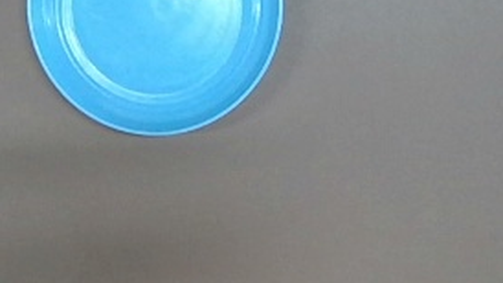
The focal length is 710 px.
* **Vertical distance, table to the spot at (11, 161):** 0.0 centimetres.
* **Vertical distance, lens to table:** 58.0 centimetres.
